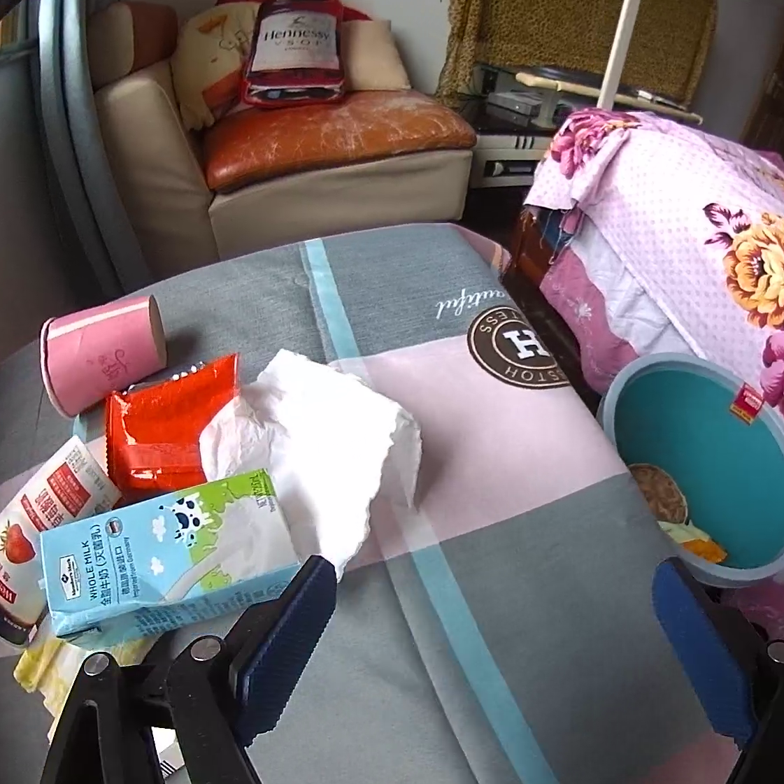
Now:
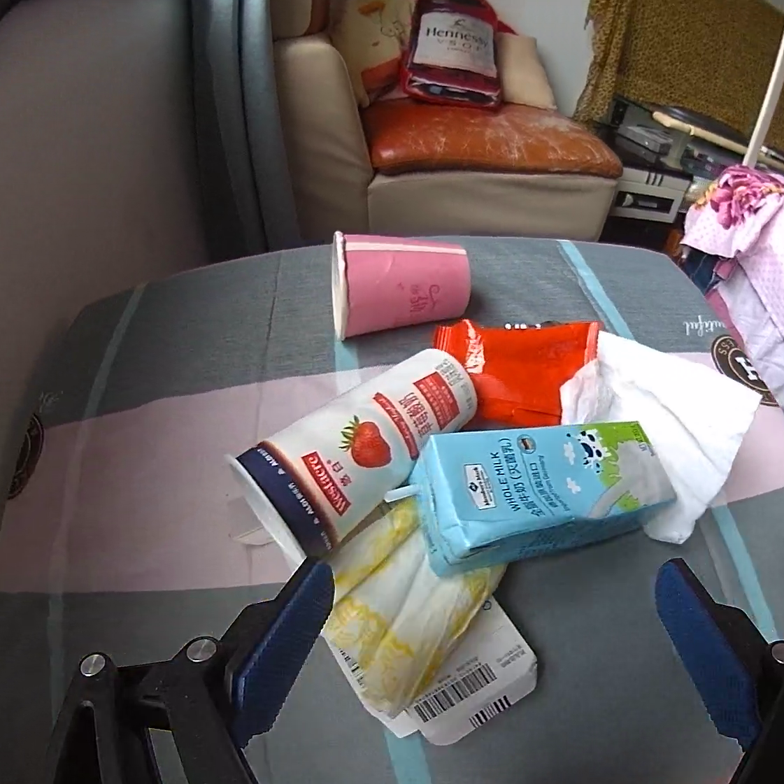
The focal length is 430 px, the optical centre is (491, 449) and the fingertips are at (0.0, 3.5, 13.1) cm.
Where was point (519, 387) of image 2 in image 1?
[161, 449]
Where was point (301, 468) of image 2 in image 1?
out of view
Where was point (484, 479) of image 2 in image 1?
[74, 569]
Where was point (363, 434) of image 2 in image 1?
[11, 536]
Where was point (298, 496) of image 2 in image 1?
out of view
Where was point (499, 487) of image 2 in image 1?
[86, 575]
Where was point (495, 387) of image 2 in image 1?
[135, 457]
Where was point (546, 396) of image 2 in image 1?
[190, 453]
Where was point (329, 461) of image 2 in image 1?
out of view
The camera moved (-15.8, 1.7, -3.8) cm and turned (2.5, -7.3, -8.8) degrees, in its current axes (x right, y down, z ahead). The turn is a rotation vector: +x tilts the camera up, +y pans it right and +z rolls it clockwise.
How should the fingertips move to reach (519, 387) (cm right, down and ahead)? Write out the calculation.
Match in image 1: (161, 449)
Lens distortion: too large to triangulate
Estimated depth ≈ 22.9 cm
Right of the camera = (x − centre x) × depth / focal length = (519 − 491) × 22.9 / 430 = 1.5 cm
Down from the camera = (y − centre y) × depth / focal length = (387 − 449) × 22.9 / 430 = -3.3 cm
From the fingertips = (right, down, depth) − fingertips = (1.5, -3.3, 22.9) − (0.0, 3.5, 13.1) = (1.5, -6.8, 9.8) cm
Between the fingers? no
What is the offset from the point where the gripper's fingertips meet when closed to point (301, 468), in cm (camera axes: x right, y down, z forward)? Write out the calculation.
Match in image 1: out of view, so can't triangulate
Estimated depth ≈ 14.4 cm
Right of the camera ≈ -6.8 cm
Down from the camera ≈ 0.7 cm
From the fingertips = (right, down, depth) − fingertips = (-6.8, 0.7, 14.4) − (0.0, 3.5, 13.1) = (-6.8, -2.8, 1.3) cm
Between the fingers? no
